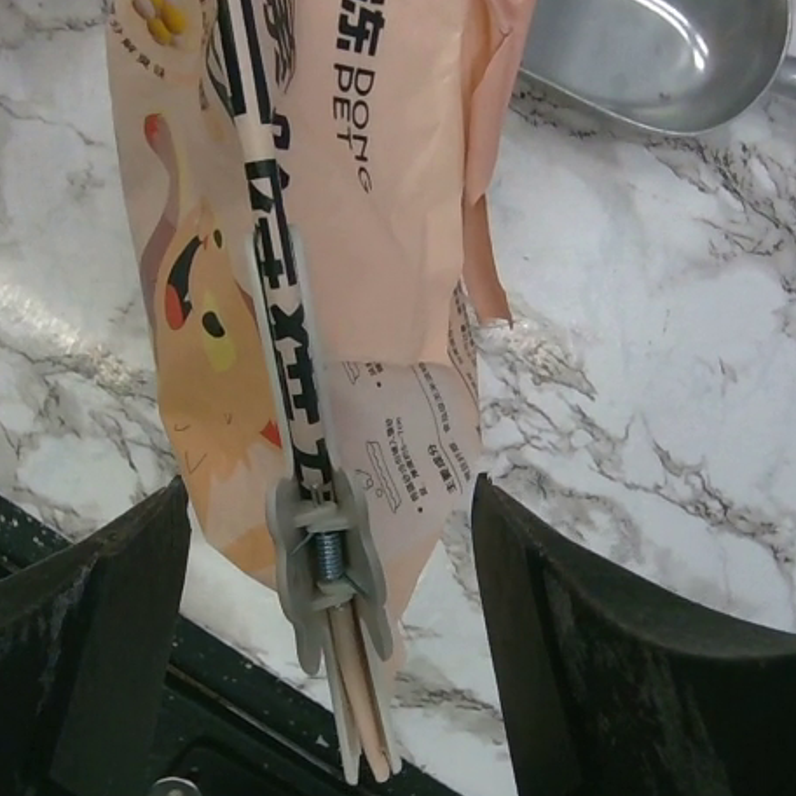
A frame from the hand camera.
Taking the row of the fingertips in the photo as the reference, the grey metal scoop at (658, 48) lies above it.
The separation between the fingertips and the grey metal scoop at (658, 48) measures 272 mm.
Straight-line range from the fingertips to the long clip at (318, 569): 28 mm.
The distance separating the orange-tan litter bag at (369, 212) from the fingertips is 80 mm.
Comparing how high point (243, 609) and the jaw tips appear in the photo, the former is lower.
